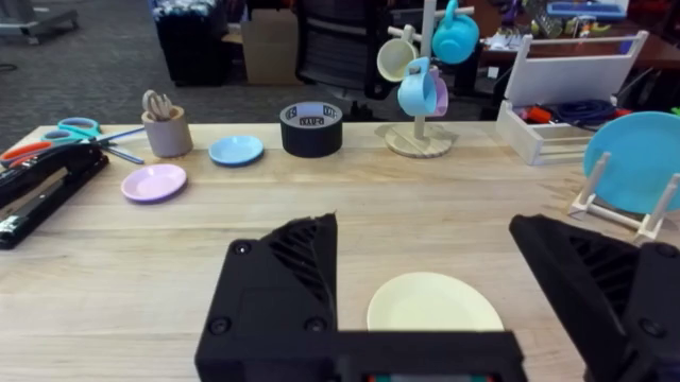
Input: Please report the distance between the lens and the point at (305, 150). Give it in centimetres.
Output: 56.1 centimetres
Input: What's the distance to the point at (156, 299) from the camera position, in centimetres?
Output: 36.2 centimetres
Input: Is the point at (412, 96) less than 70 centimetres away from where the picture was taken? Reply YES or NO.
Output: YES
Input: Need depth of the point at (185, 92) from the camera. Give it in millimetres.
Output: 3110 millimetres
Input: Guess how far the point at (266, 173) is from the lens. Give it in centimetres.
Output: 53.5 centimetres
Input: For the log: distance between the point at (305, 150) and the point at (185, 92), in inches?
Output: 114.4 inches
